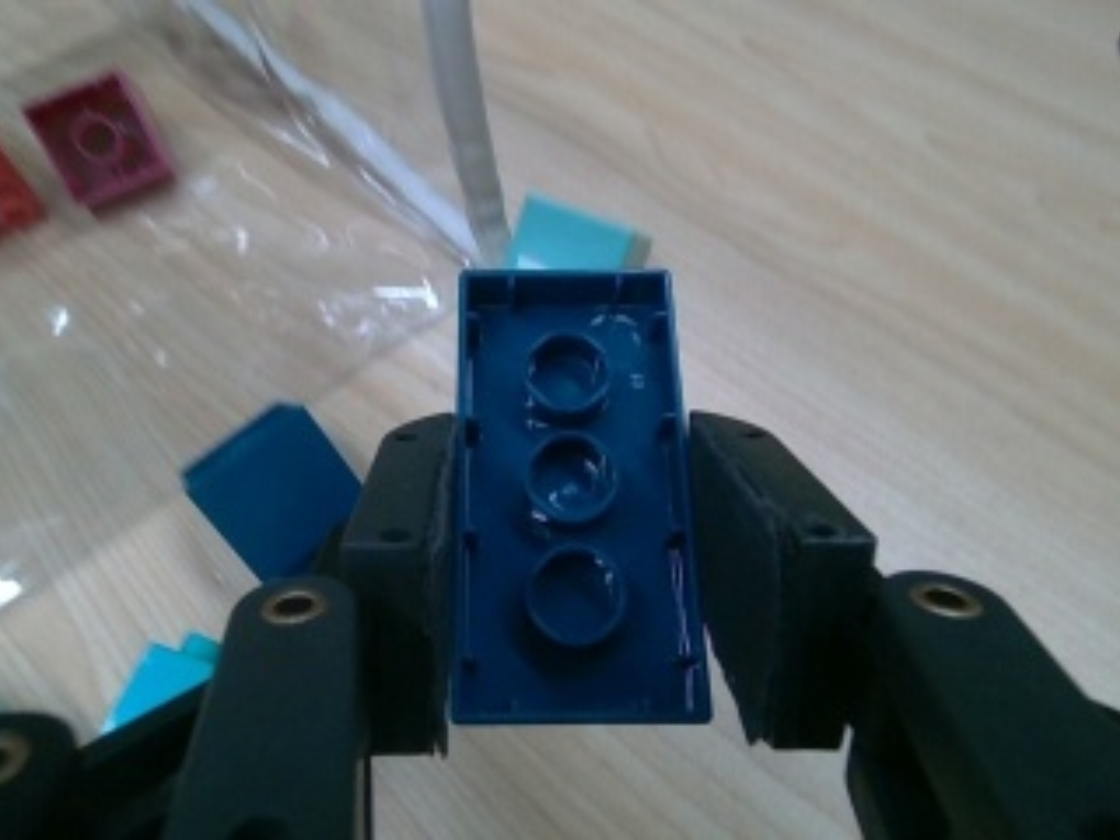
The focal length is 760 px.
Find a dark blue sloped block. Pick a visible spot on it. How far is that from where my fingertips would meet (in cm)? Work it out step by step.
Where the fingertips would meet: pixel (566, 464), depth: about 11.2 cm
Dark blue sloped block: pixel (575, 582), depth: about 8.3 cm
Ahead = object depth - fingertip depth = 8.3 - 11.2 = -2.9 cm
Right of the fingertips: about -0.1 cm
Down from the fingertips: about 1.1 cm
Distance = sqrt(ahead^2 + right^2 + down^2) = sqrt((-2.9)^2 + (-0.1)^2 + 1.1^2) = 3.1 cm
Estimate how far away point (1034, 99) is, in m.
0.261
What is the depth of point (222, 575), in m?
0.186
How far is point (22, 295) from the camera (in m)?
0.230
